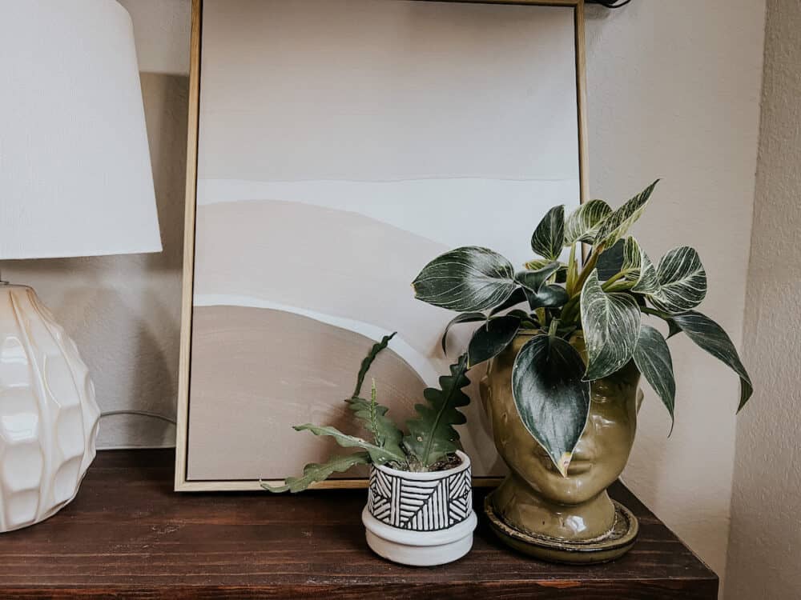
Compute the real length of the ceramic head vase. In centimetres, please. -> 20.0 cm.
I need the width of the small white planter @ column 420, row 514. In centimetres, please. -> 10.1 cm.
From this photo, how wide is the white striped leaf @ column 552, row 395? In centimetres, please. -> 6.5 cm.
